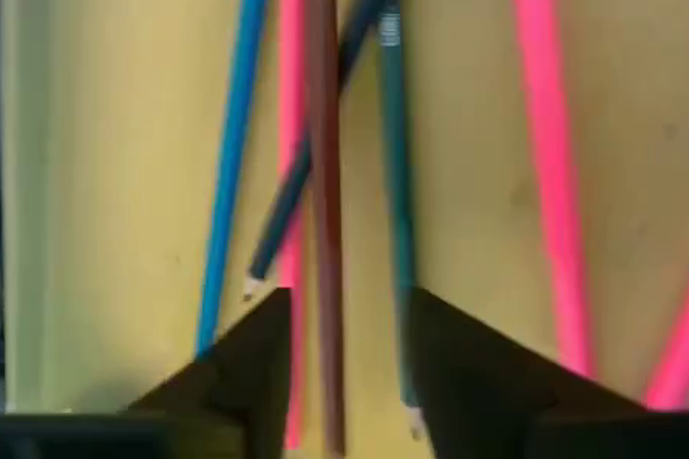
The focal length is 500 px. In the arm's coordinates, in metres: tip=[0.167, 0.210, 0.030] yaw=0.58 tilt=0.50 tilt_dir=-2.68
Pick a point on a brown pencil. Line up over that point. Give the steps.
Brown pencil: pixel (325, 252)
Going straight down, the gripper lands at: (406, 257)
Error right in the picture ≈ -0.023 m
Error up in the picture ≈ 0.000 m
Picture right, in the arm's axes = (cos(yaw), sin(yaw)) = (cos(0.58), sin(0.58)) = (0.836, 0.548)
Picture up, in the arm's axes = (-sin(yaw), cos(yaw)) = (-0.548, 0.836)
Move = error right × picture right + error up × picture up = -0.023 × (0.836, 0.548) + 0.000 × (-0.548, 0.836) = (-0.019, -0.013) m
New position = tip + move = (0.167, 0.210) + (-0.019, -0.013) = (0.148, 0.197) m
Distance to move = √((-0.019)² + (-0.013)²) = 0.023 m
Already lined up (within 0.02 m)? 0.023 ≥ 0.02, so no
